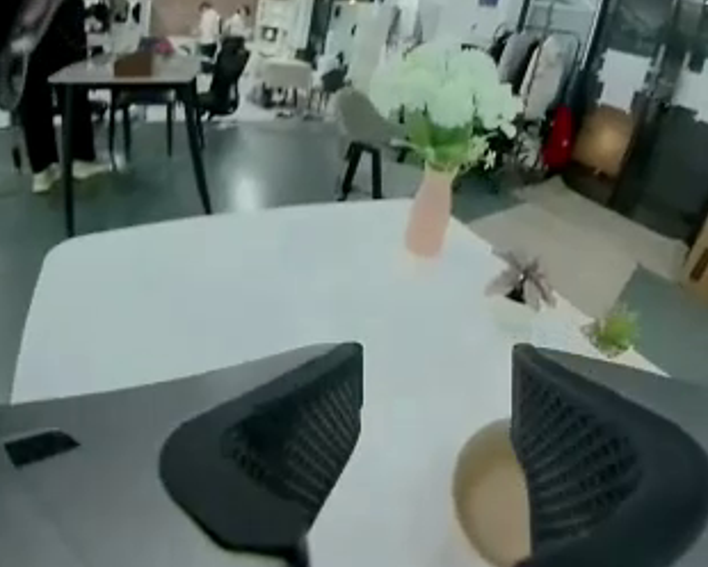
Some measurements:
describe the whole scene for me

a white table with rounded corners fills the middle of the view, with a flower vase and a couple of small plants along its right side and a round tan object close to the gripper. behind it is a grey floor with another table, some chairs and a person standing at the left. further back there are more people, clothes on a rack and dark glass-like doors on the right.

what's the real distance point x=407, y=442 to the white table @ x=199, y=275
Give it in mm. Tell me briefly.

approx 290mm

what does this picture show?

a gripper's two black ribbed fingers reach over a white table with a vase of white flowers, small plants and a round tan object, in a busy indoor room.

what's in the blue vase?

the vase is pink, and it holds white flowers

